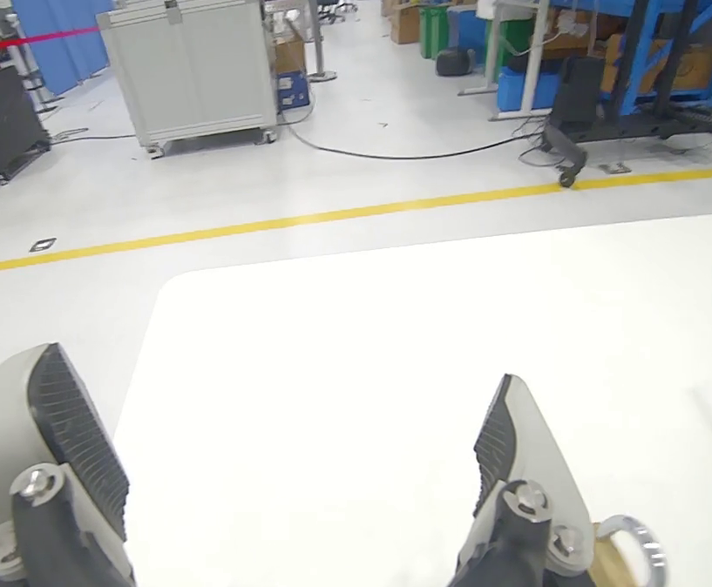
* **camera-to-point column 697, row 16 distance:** 8 ft
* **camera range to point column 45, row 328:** 5 ft
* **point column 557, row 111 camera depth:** 7 ft
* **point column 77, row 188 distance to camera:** 8 ft
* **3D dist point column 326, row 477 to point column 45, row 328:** 5 ft
